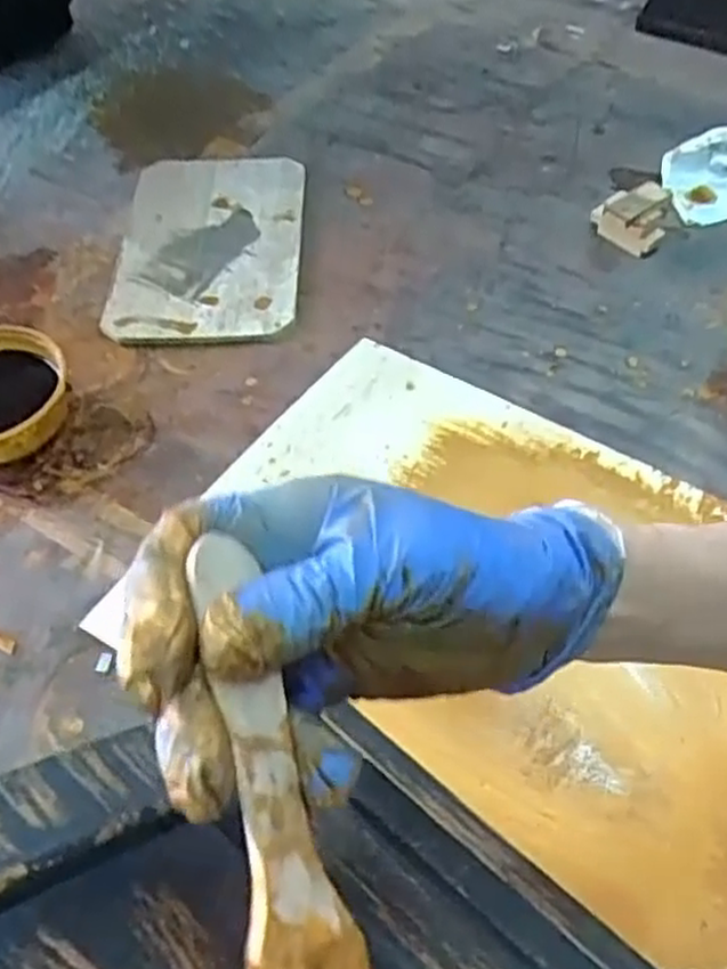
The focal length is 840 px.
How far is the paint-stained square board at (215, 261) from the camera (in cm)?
75.9
